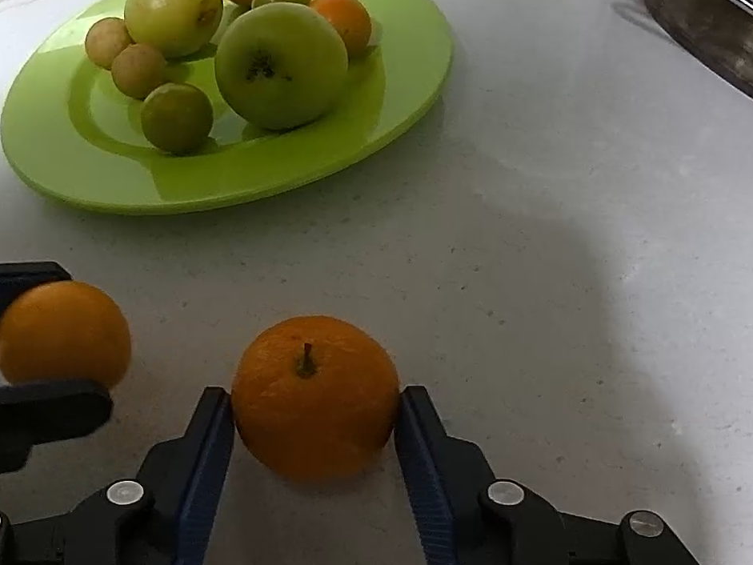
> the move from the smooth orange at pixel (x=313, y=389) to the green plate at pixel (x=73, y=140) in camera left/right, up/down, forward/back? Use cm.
10.5 cm left, 8.1 cm up and 8.9 cm forward.
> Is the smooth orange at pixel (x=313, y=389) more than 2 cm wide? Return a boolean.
True
